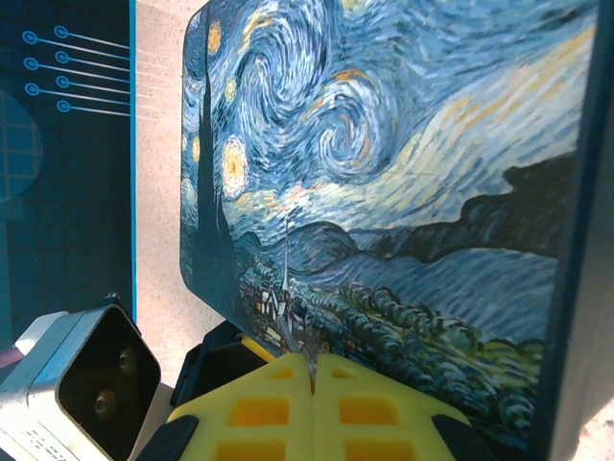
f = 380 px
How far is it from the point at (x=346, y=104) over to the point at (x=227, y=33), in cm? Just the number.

7.2

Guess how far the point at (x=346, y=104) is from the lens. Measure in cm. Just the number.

9.1

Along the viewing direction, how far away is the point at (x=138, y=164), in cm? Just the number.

57.3

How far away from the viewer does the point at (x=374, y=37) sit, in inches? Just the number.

3.1

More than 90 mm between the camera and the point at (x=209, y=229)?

yes

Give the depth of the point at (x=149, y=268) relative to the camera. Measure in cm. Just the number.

53.9

